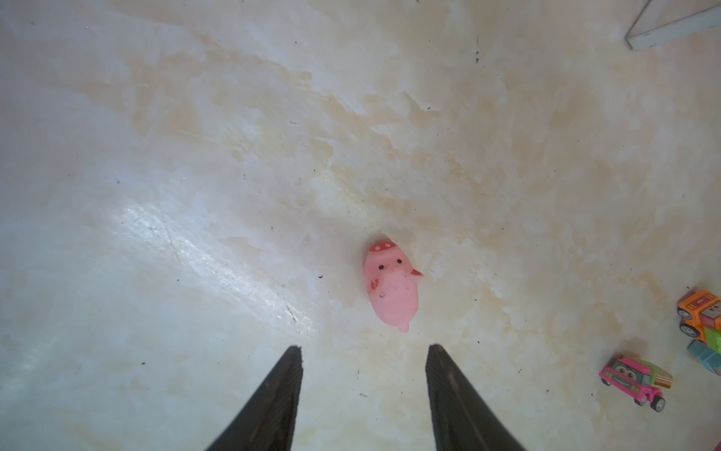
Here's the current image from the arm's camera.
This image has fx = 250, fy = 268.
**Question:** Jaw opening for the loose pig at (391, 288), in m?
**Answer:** 0.032 m

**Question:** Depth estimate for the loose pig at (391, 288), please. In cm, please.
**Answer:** 14.5 cm

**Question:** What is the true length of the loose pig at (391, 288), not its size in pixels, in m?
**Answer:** 0.045 m

